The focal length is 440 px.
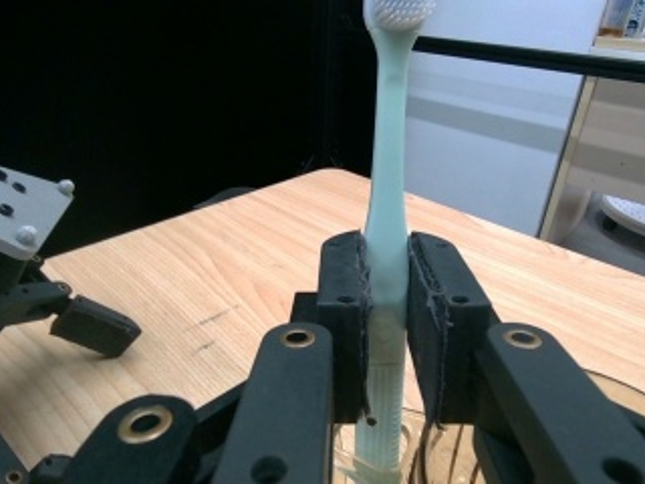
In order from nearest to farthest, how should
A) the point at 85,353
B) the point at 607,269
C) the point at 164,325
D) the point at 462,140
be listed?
the point at 85,353 < the point at 164,325 < the point at 607,269 < the point at 462,140

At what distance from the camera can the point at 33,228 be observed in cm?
14.8

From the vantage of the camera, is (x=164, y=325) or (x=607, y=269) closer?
(x=164, y=325)

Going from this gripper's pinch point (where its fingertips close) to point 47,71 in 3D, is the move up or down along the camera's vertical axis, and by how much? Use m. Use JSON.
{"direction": "up", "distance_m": 0.423}

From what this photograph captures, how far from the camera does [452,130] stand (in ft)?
4.998

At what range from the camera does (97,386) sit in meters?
0.246

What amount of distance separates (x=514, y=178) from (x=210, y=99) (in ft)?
3.409

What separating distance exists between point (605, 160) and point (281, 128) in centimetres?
110.5

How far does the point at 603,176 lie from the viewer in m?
1.279

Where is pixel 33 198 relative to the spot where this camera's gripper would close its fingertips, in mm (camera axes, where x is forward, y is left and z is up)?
(58, 124, 23)

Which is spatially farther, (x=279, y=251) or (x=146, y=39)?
(x=146, y=39)

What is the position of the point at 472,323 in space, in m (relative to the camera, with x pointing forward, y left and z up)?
(0.074, -0.026, -0.014)

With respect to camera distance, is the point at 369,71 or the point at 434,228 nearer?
the point at 434,228

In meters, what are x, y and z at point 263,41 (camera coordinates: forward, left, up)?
(1.470, 0.196, 0.669)

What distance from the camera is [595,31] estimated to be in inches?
44.24

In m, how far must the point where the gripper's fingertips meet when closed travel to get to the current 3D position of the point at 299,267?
0.248

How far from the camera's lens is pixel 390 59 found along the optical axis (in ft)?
0.305

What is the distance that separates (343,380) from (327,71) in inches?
59.69

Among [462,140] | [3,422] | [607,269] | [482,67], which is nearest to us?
[3,422]

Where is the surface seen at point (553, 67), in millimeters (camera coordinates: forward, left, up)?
(993, -543, 410)

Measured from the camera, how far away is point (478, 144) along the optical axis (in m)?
1.479

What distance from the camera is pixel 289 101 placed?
5.402ft

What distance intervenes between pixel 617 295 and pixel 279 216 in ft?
0.997

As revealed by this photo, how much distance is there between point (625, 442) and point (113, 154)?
1437mm

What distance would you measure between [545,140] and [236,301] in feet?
4.351

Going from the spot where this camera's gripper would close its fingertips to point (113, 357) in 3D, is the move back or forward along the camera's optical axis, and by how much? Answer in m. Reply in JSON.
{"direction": "forward", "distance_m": 0.153}

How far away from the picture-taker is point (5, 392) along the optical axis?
0.240 metres
